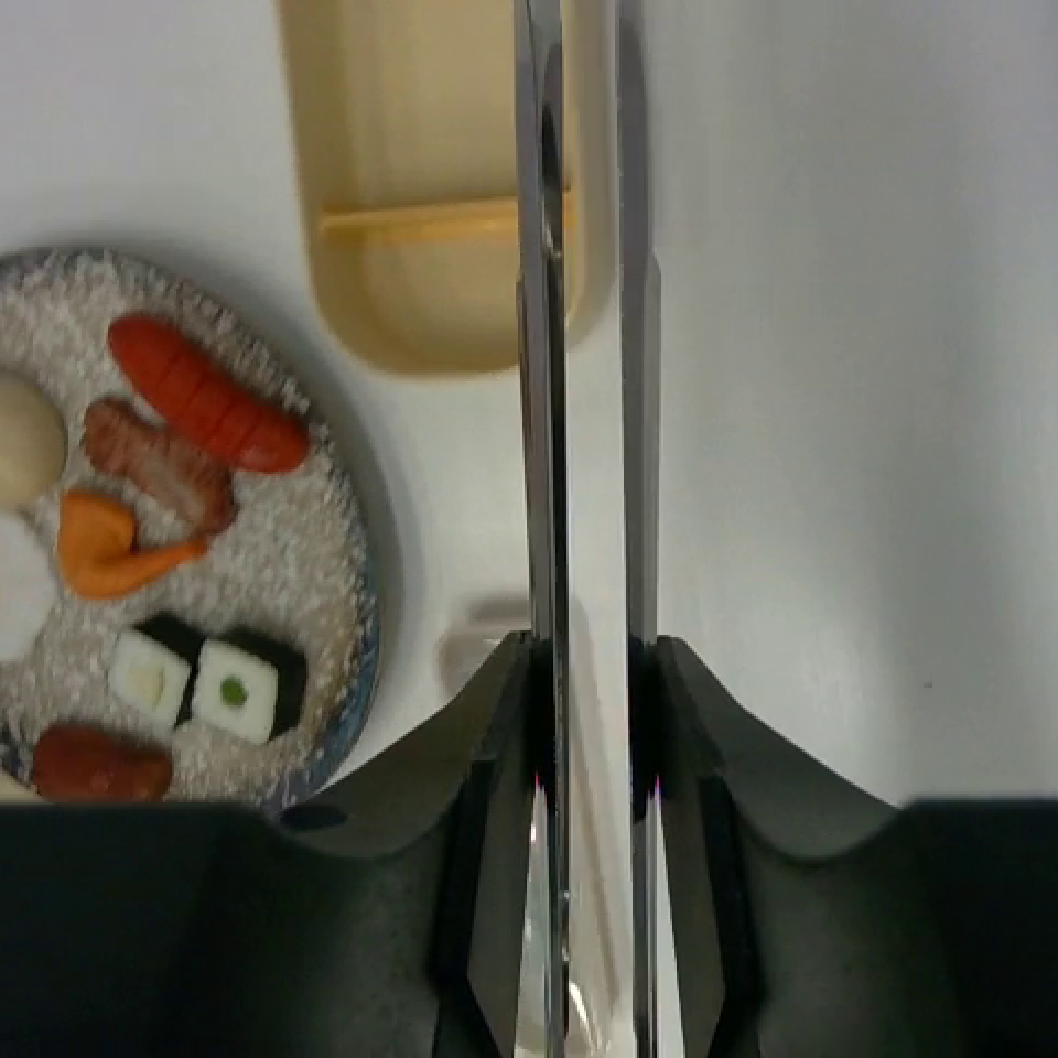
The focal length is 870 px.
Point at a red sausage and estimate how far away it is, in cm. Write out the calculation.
Position in the image: (168, 369)
Opposite edges: (109, 331), (294, 467)
Size in pixels = sqrt((294 - 109)^2 + (467 - 331)^2) = 230 px
Physical size ≈ 9.2 cm
Depth = focal length * physical size / size in pixels = 870 * 9.2 / 230 = 34.8 cm
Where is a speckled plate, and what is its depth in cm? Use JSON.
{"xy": [285, 574], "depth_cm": 37.3}
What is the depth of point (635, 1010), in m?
0.36
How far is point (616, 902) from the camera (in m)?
0.37
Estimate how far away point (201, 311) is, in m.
0.34
